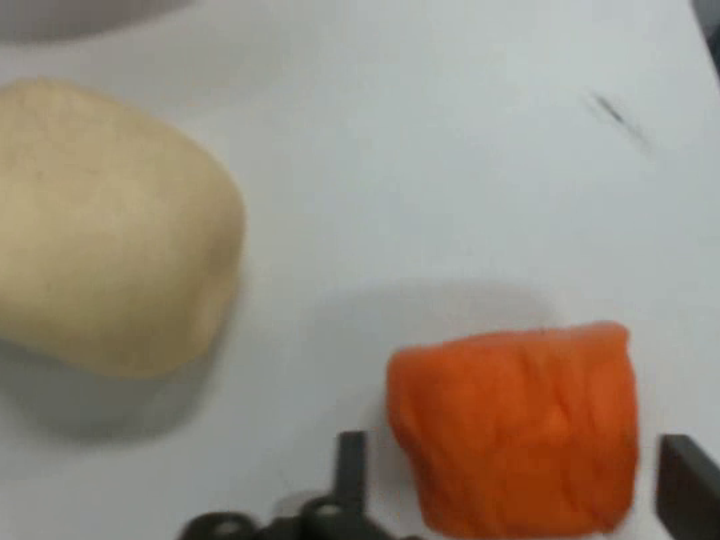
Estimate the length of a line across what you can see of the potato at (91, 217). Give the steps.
Physical span ≈ 6.7 cm
Edges: (41, 354), (132, 106)
Span in the image = √((132 - 41)² + (354 - 106)²) = 264 px
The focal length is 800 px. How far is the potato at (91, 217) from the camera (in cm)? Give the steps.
Distance from the camera = focal length × physical span / span in the image = 800 × 6.7 / 264 = 20.3 cm
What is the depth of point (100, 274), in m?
0.19
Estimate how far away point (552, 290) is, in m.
0.24
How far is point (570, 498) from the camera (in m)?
0.18
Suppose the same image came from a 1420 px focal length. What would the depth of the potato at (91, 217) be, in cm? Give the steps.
Distance from the camera = focal length × physical span / span in the image = 1420 × 6.7 / 264 = 36.0 cm
